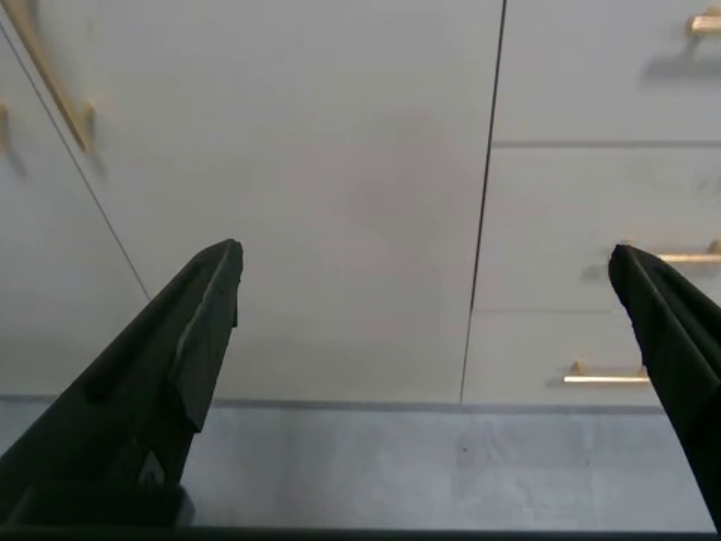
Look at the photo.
The direct distance between the surface at [675, 256] and the surface at [374, 520] works out to 46.2 centimeters.
The vector from the surface at [340, 519] to the surface at [382, 520] has a length of 5.6 centimeters.
The depth of the surface at [374, 520] exceeds that of the surface at [164, 272] by 12.7 centimeters.
Between the surface at [382, 520] and the surface at [675, 256], the greater distance from the camera belongs to the surface at [382, 520].
